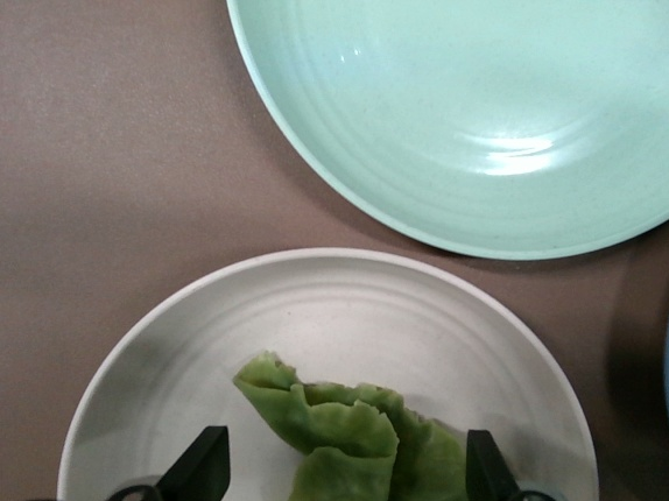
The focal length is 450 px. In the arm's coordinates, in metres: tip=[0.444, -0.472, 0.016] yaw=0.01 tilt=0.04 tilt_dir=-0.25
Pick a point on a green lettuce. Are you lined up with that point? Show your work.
Green lettuce: at (379, 484)
Where the gripper would land: (348, 455)
Offset right in the picture: about 0.011 m
Offset up in the picture: about -0.011 m
Picture right, in the arm's axes = (cos(yaw), sin(yaw)) = (cos(0.01), sin(0.01)) = (1.000, 0.010)
Picture up, in the arm's axes = (-sin(yaw), cos(yaw)) = (-0.010, 1.000)
Move = offset right * picture right + offset up * picture up = 0.011 * (1.000, 0.010) + (-0.011) * (-0.010, 1.000) = (0.011, -0.011) m
New position = tip + move = (0.444, -0.472) + (0.011, -0.011) = (0.455, -0.483) m
Distance to move = sqrt(0.011^2 + (-0.011)^2) = 0.016 m
Lined up (within 0.02 m)? 0.016 < 0.02, so yes
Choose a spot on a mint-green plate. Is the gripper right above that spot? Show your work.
Mint-green plate: at (501, 128)
Where the gripper would land: (348, 455)
Offset right in the picture: about 0.058 m
Offset up in the picture: about 0.117 m
Picture right, in the arm's axes = (cos(yaw), sin(yaw)) = (cos(0.01), sin(0.01)) = (1.000, 0.010)
Picture up, in the arm's axes = (-sin(yaw), cos(yaw)) = (-0.010, 1.000)
Move = offset right * picture right + offset up * picture up = 0.058 * (1.000, 0.010) + 0.117 * (-0.010, 1.000) = (0.057, 0.118) m
New position = tip + move = (0.444, -0.472) + (0.057, 0.118) = (0.501, -0.354) m
Distance to move = sqrt(0.057^2 + 0.118^2) = 0.131 m
Lined up (within 0.02 m)? 0.131 >= 0.02, so no
